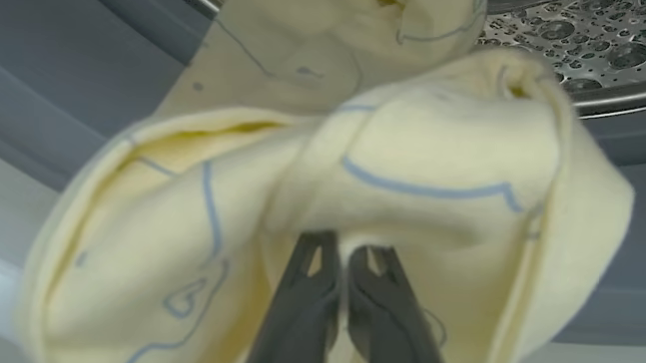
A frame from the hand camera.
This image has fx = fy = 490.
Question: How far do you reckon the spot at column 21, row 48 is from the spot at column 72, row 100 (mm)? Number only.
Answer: 18

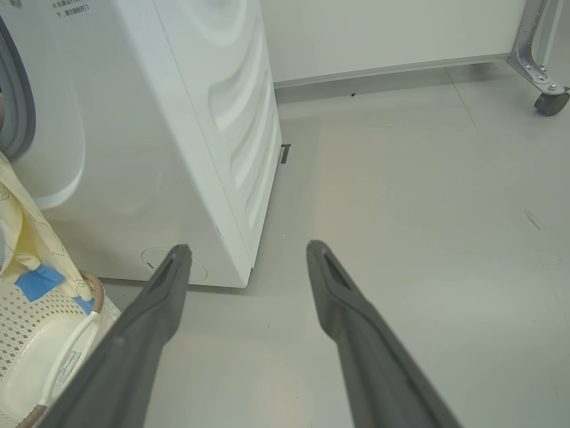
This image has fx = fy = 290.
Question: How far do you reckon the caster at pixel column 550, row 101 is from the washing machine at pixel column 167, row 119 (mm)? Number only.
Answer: 860

